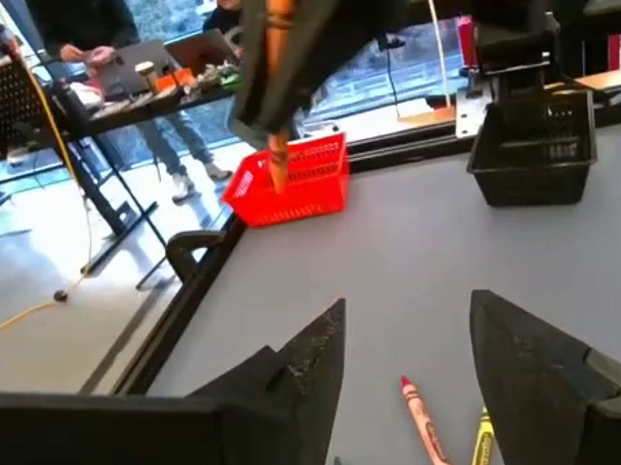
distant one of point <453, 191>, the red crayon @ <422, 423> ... Point <453, 191>
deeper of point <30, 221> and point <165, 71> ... Point <30, 221>
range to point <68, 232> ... 3.31 m
